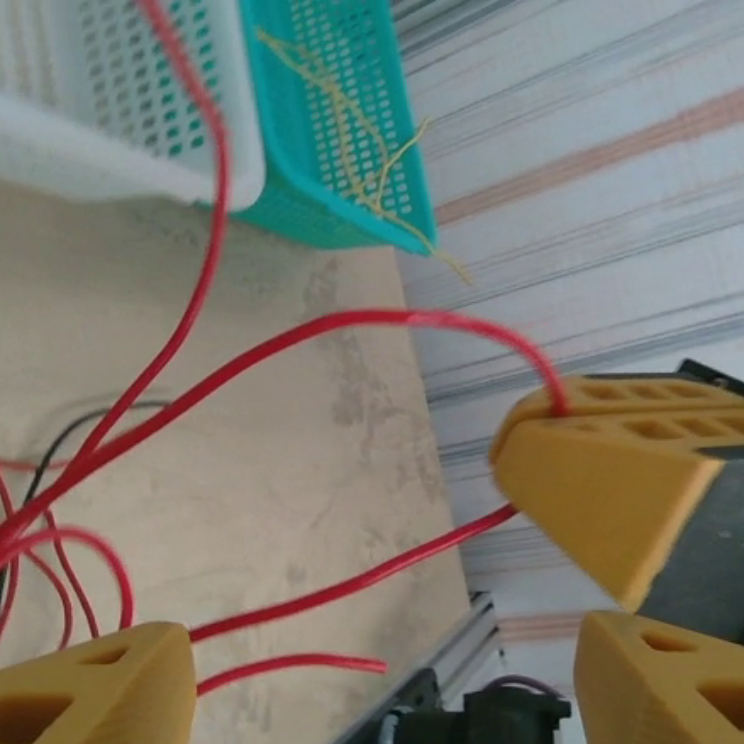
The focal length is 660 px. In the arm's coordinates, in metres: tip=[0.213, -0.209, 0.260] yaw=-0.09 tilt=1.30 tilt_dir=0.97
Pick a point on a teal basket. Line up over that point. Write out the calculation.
Teal basket: pixel (305, 204)
Going straight down, the gripper lands: left of the image
Gap right in the image ≈ 0.161 m
Gap up in the image ≈ 0.326 m
Image right, in the arm's axes = (cos(yaw), sin(yaw)) = (cos(-0.09), sin(-0.09)) = (0.996, -0.090)
Image up, in the arm's axes = (-sin(yaw), cos(yaw)) = (0.090, 0.996)
Move = gap right × image right + gap up × image up = 0.161 × (0.996, -0.090) + 0.326 × (0.090, 0.996) = (0.190, 0.310) m
Goal = tip + move = (0.213, -0.209) + (0.190, 0.310) = (0.403, 0.101) m
Length of the move = √(0.190² + 0.310²) = 0.364 m
Already lined up (within 0.02 m)? 0.364 ≥ 0.02, so no
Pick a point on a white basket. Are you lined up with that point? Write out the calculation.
White basket: pixel (58, 97)
Going straight down, the gripper lands: left of the image
Gap right in the image ≈ 0.025 m
Gap up in the image ≈ 0.326 m
Image right, in the arm's axes = (cos(yaw), sin(yaw)) = (cos(-0.09), sin(-0.09)) = (0.996, -0.090)
Image up, in the arm's axes = (-sin(yaw), cos(yaw)) = (0.090, 0.996)
Move = gap right × image right + gap up × image up = 0.025 × (0.996, -0.090) + 0.326 × (0.090, 0.996) = (0.054, 0.322) m
Goal = tip + move = (0.213, -0.209) + (0.054, 0.322) = (0.267, 0.113) m
Length of the move = √(0.054² + 0.322²) = 0.326 m
Lined up (within 0.02 m)? 0.326 ≥ 0.02, so no
